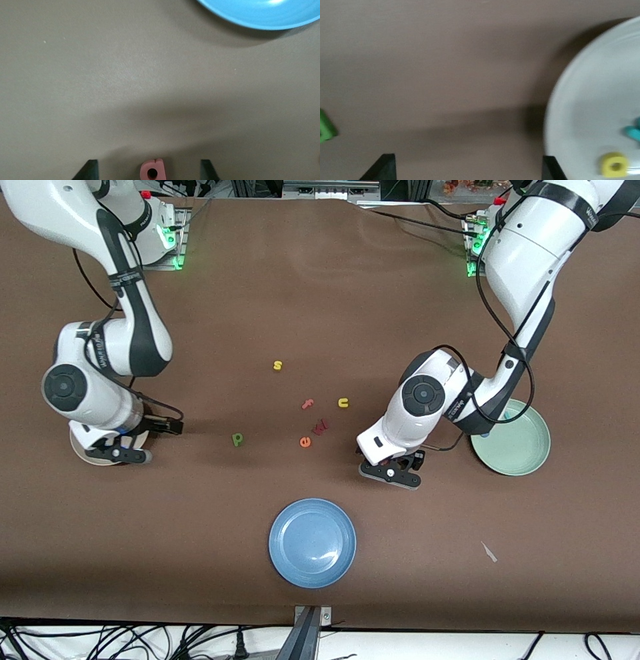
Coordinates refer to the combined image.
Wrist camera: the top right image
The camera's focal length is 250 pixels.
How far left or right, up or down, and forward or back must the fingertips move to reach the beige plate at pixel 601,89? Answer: 11.6 cm to the right / 3.5 cm up / 6.7 cm forward.
